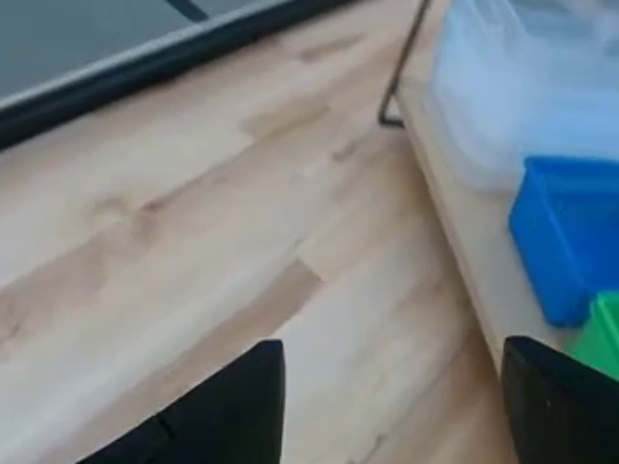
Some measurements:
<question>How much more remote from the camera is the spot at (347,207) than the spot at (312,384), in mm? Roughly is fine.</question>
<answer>101 mm</answer>
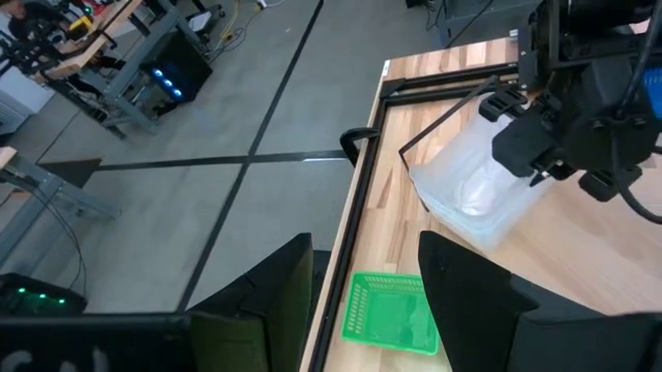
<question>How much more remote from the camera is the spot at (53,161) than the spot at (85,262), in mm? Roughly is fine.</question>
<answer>1441 mm</answer>
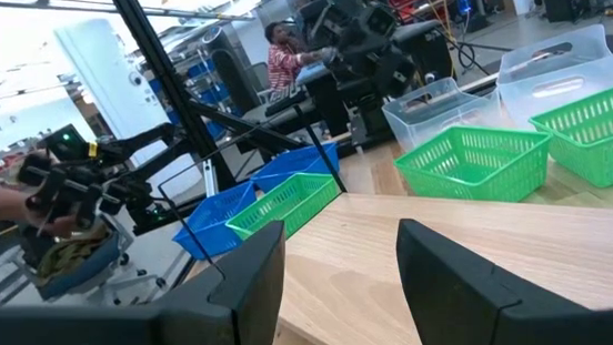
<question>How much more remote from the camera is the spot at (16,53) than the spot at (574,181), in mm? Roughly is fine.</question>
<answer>2487 mm</answer>
